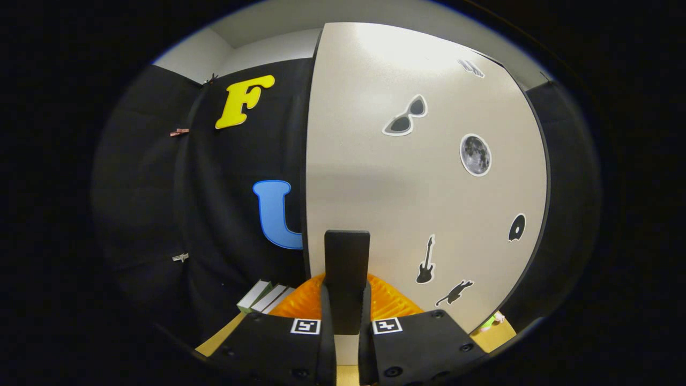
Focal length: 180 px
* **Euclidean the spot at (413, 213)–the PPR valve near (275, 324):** not in this picture
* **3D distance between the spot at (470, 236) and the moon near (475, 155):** 0.093m
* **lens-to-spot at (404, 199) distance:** 0.144m
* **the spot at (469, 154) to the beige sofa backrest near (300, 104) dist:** no beige sofa backrest in view
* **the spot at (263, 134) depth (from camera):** 0.611m
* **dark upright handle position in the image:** (347, 267)
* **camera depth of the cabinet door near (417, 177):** 0.142m
